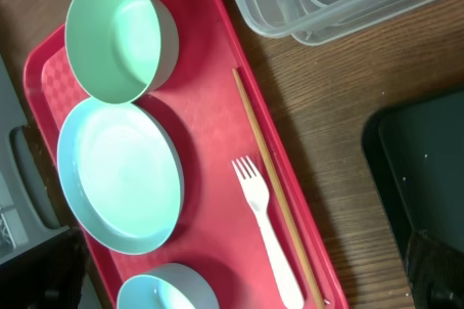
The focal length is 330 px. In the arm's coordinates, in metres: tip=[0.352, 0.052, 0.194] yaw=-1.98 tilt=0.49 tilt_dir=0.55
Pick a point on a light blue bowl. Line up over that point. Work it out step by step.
Light blue bowl: pixel (186, 290)
Going straight down, the gripper lands at: (344, 130)
Gap right in the image ~ -0.144 m
Gap up in the image ~ -0.169 m
Image right, in the arm's axes = (cos(yaw), sin(yaw)) = (cos(-1.98), sin(-1.98)) = (-0.398, -0.917)
Image up, in the arm's axes = (-sin(yaw), cos(yaw)) = (0.917, -0.398)
Move = gap right * image right + gap up * image up = -0.144 * (-0.398, -0.917) + (-0.169) * (0.917, -0.398) = (-0.098, 0.199) m
Goal = tip + move = (0.352, 0.052) + (-0.098, 0.199) = (0.254, 0.251) m
Distance to move = sqrt((-0.098)**2 + 0.199**2) = 0.222 m
Lined up already (within 0.02 m)? 0.222 >= 0.02, so no
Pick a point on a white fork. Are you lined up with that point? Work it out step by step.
White fork: pixel (252, 182)
Going straight down, the gripper lands at: (344, 130)
Gap right in the image ~ -0.080 m
Gap up in the image ~ -0.053 m
Image right, in the arm's axes = (cos(yaw), sin(yaw)) = (cos(-1.98), sin(-1.98)) = (-0.398, -0.917)
Image up, in the arm's axes = (-sin(yaw), cos(yaw)) = (0.917, -0.398)
Move = gap right * image right + gap up * image up = -0.080 * (-0.398, -0.917) + (-0.053) * (0.917, -0.398) = (-0.017, 0.094) m
Goal = tip + move = (0.352, 0.052) + (-0.017, 0.094) = (0.335, 0.146) m
Distance to move = sqrt((-0.017)**2 + 0.094**2) = 0.096 m
Lined up (within 0.02 m)? 0.096 >= 0.02, so no
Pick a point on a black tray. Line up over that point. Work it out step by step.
Black tray: pixel (446, 139)
Going straight down, the gripper lands at: (344, 130)
Gap right in the image ~ 0.074 m
Gap up in the image ~ 0.000 m
Image right, in the arm's axes = (cos(yaw), sin(yaw)) = (cos(-1.98), sin(-1.98)) = (-0.398, -0.917)
Image up, in the arm's axes = (-sin(yaw), cos(yaw)) = (0.917, -0.398)
Move = gap right * image right + gap up * image up = 0.074 * (-0.398, -0.917) + 0.000 * (0.917, -0.398) = (-0.029, -0.068) m
Goal = tip + move = (0.352, 0.052) + (-0.029, -0.068) = (0.323, -0.016) m
Distance to move = sqrt((-0.029)**2 + (-0.068)**2) = 0.074 m
Lined up already (within 0.02 m)? 0.074 >= 0.02, so no
